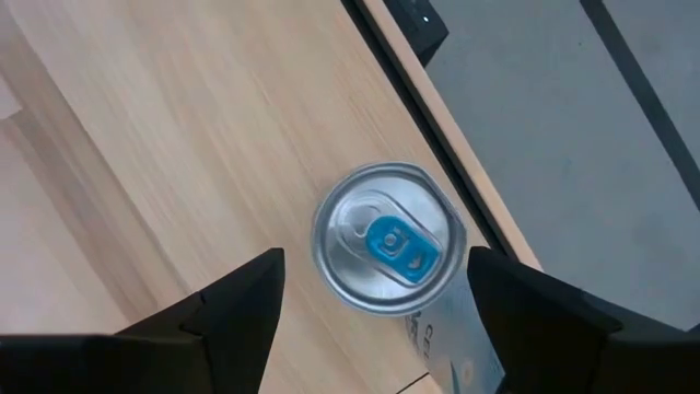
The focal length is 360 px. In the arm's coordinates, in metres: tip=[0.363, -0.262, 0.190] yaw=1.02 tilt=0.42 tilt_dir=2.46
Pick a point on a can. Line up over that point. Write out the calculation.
Can: at (382, 238)
Spot straight below the gripper: (378, 258)
Error right in the image ≈ 0.001 m
Error up in the image ≈ 0.006 m
Image right, in the arm's axes = (cos(yaw), sin(yaw)) = (cos(1.02), sin(1.02)) = (0.523, 0.852)
Image up, in the arm's axes = (-sin(yaw), cos(yaw)) = (-0.852, 0.523)
Move = error right · image right + error up · image up = 0.001 · (0.523, 0.852) + 0.006 · (-0.852, 0.523) = (-0.005, 0.004) m
Goal = tip + move = (0.363, -0.262) + (-0.005, 0.004) = (0.358, -0.258) m
Distance to move = √((-0.005)² + 0.004²) = 0.006 m
Lined up to begin with (within 0.02 m)? 0.006 < 0.02, so yes
